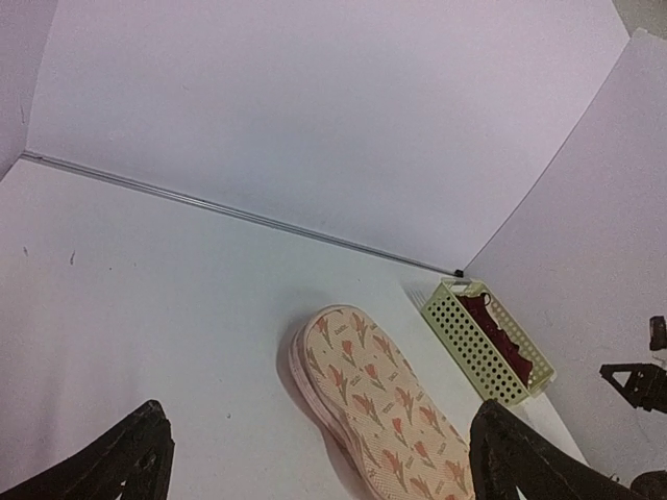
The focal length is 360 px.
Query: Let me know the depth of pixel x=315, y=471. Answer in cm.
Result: I'd estimate 31.4 cm.
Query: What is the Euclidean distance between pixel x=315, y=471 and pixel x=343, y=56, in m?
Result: Close to 0.586 m.
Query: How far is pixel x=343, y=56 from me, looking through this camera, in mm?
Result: I'd say 534 mm.
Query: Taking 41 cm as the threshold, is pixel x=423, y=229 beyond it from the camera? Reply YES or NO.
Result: YES.
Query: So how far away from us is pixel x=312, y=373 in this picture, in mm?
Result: The camera is 374 mm from pixel x=312, y=373.
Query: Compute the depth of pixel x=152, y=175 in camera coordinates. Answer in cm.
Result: Close to 56.4 cm.
